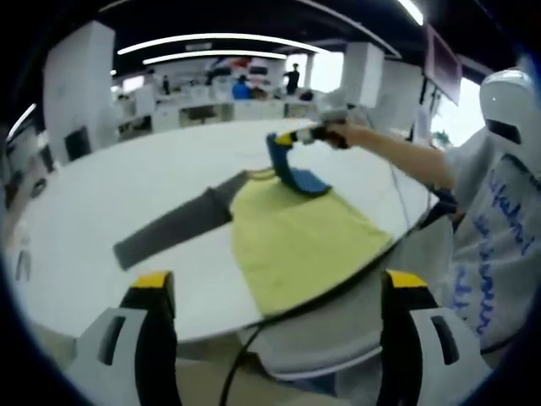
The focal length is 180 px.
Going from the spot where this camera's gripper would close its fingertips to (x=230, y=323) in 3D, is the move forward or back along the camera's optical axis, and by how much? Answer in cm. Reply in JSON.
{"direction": "forward", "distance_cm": 10.5}

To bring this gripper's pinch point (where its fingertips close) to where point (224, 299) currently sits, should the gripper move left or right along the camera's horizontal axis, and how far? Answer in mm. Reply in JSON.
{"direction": "left", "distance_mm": 87}

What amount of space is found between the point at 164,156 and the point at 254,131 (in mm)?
528

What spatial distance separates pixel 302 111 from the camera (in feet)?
8.197

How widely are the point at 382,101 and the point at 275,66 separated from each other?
161.27 inches

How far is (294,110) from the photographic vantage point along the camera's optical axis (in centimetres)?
278.5

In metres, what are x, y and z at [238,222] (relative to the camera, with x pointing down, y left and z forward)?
(0.055, 0.087, 0.407)

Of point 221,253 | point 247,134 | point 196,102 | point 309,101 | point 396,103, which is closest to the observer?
point 221,253

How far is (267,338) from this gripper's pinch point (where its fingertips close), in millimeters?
193

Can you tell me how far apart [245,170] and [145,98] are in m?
2.253

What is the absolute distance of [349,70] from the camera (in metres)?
3.516

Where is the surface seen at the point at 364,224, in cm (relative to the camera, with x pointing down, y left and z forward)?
(7.1, -23.7, 44.1)

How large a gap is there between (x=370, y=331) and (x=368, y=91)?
4.907m

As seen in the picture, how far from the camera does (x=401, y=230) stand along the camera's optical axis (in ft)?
1.419

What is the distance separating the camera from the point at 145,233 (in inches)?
13.50

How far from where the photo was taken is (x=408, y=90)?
3181 mm

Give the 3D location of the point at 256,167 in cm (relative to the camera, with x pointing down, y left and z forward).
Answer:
(-10.9, 7.2, 64.2)

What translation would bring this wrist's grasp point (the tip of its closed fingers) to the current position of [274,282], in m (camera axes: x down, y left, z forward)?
(0.100, 0.002, 0.176)

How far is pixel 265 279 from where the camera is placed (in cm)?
30.2

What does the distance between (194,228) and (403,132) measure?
9.914 feet

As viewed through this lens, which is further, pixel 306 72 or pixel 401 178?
pixel 306 72

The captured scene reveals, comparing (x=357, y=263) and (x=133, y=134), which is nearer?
(x=357, y=263)

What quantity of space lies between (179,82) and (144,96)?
460.8 centimetres

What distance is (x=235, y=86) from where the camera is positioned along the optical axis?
2.233 m

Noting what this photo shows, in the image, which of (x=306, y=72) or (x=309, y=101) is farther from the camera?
(x=306, y=72)

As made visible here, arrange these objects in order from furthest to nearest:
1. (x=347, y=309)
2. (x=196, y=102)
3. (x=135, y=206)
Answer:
(x=196, y=102) > (x=135, y=206) > (x=347, y=309)

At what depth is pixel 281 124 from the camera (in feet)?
3.873
